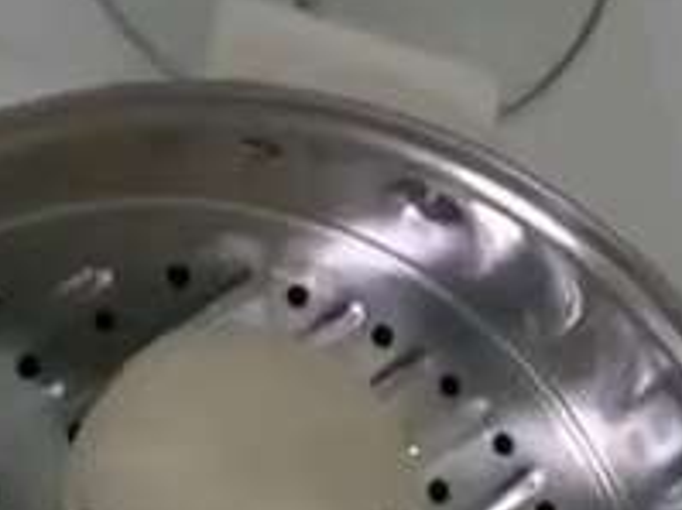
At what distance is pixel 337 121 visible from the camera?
0.272 metres

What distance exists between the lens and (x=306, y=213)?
0.325m

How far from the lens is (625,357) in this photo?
0.308 m

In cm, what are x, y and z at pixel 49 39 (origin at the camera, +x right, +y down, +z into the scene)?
(-13.3, -9.8, 50.7)

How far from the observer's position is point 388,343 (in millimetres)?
337

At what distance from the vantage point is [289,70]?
0.969ft

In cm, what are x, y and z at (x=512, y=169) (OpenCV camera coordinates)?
(4.0, -2.1, 28.5)

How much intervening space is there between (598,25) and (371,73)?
12.61 inches

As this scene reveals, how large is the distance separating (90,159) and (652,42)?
398mm

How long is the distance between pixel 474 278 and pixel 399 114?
69mm

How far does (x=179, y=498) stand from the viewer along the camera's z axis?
0.765 ft

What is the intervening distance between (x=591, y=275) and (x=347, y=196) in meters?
0.067

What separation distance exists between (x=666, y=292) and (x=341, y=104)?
91 millimetres

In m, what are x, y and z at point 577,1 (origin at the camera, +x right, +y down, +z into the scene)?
(0.116, -0.126, 0.593)

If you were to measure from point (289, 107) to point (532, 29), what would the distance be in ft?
1.111

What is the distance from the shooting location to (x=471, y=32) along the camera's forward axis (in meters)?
0.569

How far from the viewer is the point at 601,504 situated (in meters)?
0.340

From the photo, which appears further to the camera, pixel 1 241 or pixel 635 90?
pixel 635 90

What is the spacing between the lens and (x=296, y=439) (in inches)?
9.49
